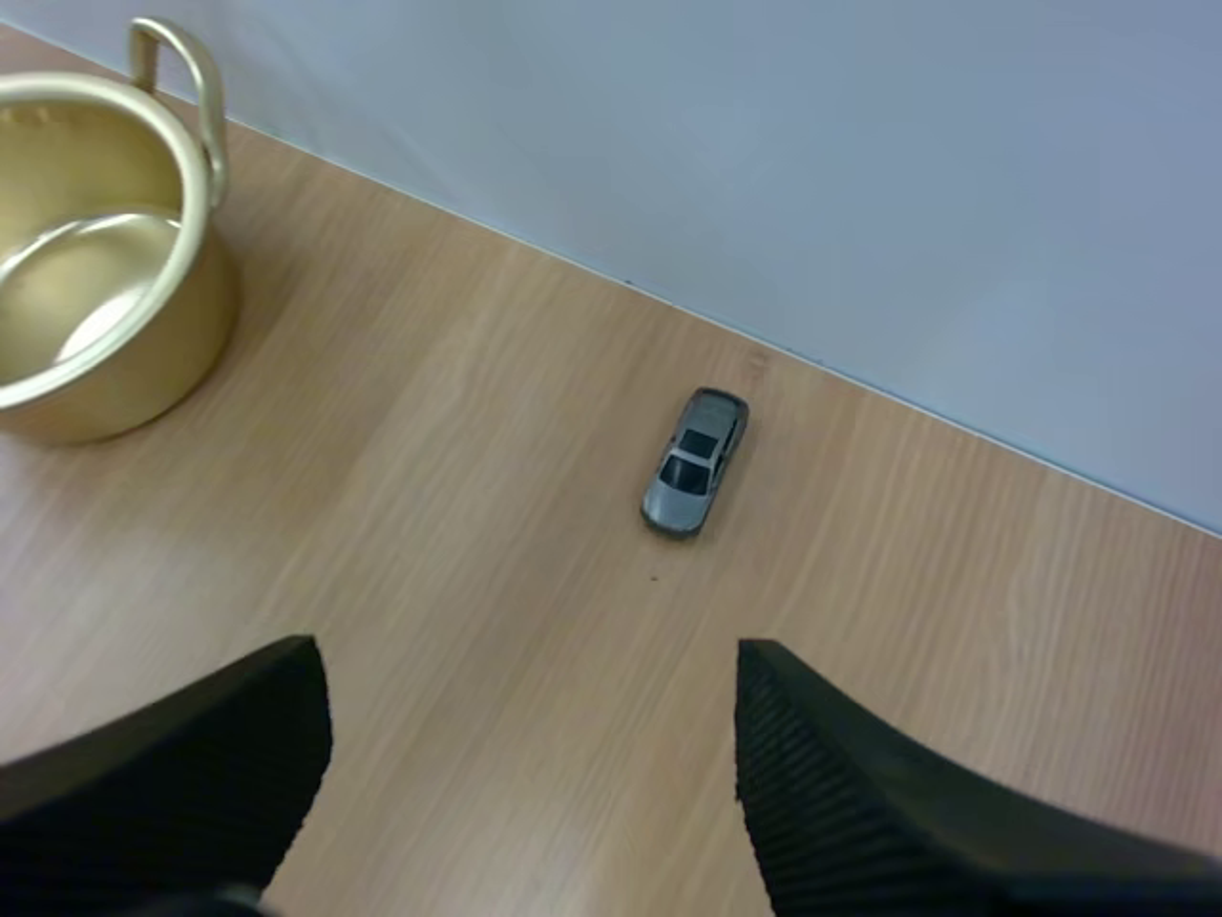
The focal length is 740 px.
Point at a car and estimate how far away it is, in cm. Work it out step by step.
Position in the image: (711, 428)
Edge pixels: (663, 532), (725, 393)
Size in the image = sqrt((725 - 663)^2 + (532 - 393)^2) = 152 px
Real size: about 6.4 cm
Distance from the camera = focal length * real size / size in the image = 740 * 6.4 / 152 = 31.2 cm
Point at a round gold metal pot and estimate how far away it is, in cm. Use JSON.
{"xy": [117, 272], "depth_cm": 35.9}
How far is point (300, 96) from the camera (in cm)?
34.9
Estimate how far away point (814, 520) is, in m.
0.310
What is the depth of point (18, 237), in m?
0.352
